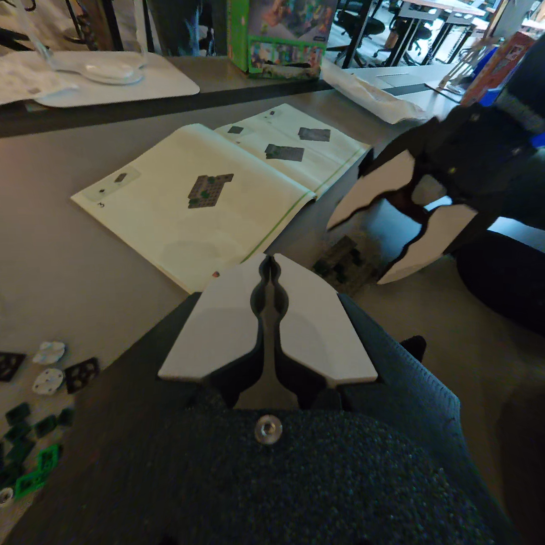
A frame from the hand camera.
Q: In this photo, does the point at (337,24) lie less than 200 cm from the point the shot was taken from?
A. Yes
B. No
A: B.
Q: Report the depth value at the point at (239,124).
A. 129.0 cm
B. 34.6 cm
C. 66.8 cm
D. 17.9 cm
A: B.
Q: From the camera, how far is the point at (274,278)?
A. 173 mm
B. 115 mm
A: B.
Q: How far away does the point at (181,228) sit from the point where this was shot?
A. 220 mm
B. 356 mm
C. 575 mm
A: A.
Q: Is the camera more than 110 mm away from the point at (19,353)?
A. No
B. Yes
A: B.
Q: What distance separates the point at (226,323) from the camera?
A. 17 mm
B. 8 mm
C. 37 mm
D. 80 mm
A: D.
